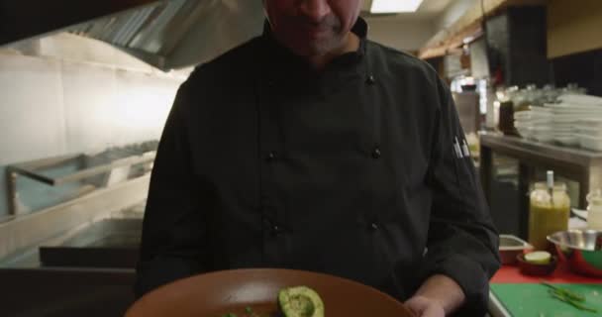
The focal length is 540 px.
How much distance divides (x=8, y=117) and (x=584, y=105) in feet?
9.05

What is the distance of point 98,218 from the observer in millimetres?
2443

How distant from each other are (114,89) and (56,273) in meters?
1.43

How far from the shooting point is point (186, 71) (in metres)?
4.15

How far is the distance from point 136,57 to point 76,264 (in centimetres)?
138

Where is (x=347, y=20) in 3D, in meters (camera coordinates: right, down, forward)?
(0.09, -0.27, 1.06)

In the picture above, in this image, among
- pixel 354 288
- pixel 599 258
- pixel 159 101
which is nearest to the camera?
pixel 354 288

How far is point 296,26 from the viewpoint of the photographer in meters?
1.05

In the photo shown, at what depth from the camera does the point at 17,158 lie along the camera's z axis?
2105 mm

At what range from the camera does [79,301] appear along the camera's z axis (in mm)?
1752

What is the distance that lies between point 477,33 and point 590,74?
2462 mm

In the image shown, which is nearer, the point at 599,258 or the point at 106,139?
the point at 599,258

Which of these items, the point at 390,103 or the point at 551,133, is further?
the point at 551,133

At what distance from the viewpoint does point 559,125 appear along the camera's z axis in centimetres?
316

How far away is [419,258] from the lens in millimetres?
1215

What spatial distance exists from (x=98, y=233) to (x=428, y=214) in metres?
1.60

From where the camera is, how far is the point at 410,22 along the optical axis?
33.5ft

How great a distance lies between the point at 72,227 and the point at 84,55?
2.51 feet

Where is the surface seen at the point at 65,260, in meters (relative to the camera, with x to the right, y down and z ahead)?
(-0.85, 0.37, 1.96)

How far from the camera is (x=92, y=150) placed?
2.66 metres

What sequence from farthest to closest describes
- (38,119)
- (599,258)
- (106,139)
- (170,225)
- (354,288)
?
(106,139), (38,119), (599,258), (170,225), (354,288)

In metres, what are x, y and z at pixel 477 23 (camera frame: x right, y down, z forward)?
(1.96, -1.50, 6.00)

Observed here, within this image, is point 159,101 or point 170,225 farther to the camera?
point 159,101
